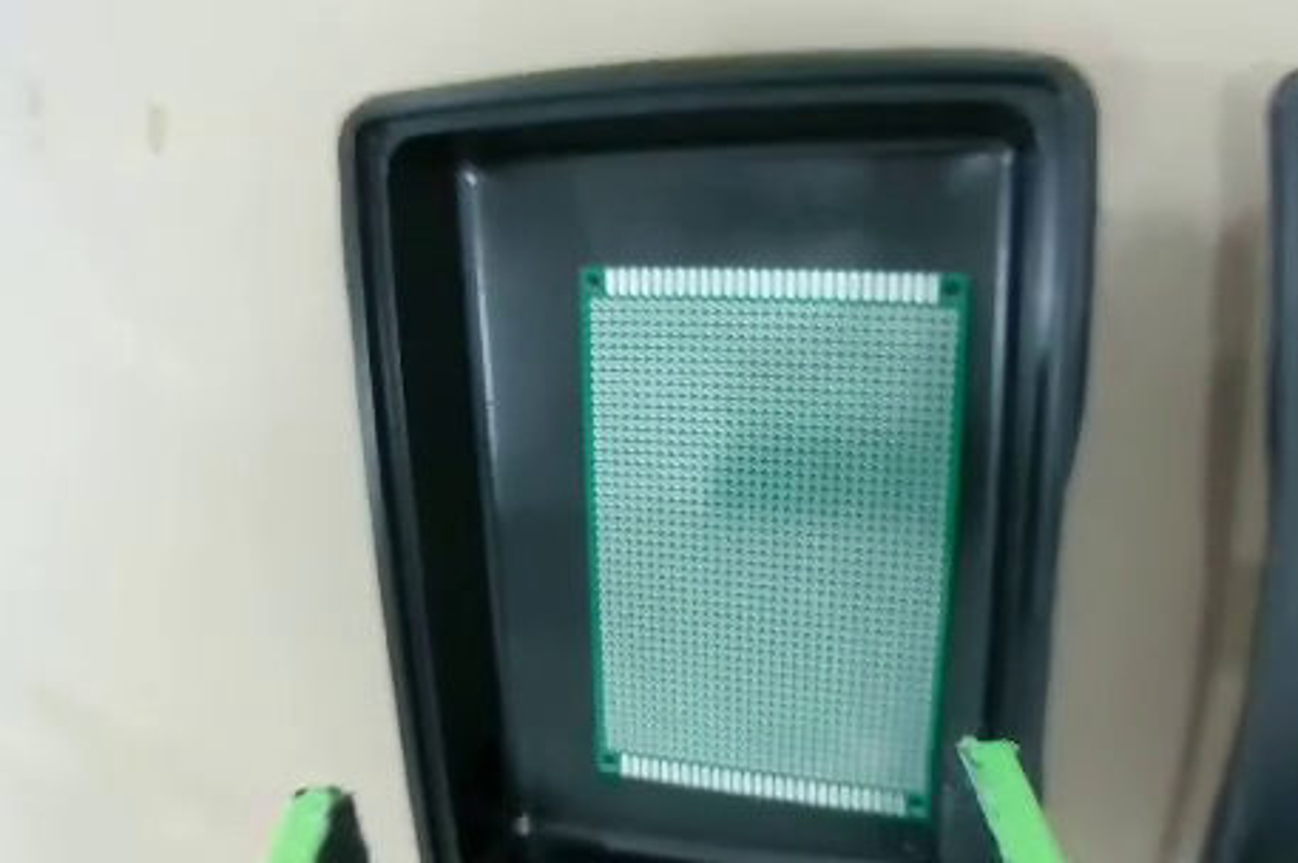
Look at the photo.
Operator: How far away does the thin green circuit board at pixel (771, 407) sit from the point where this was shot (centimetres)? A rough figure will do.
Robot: It's roughly 21 centimetres from the lens.
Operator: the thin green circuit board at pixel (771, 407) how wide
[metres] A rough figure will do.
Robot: Around 0.08 metres, I'd say.
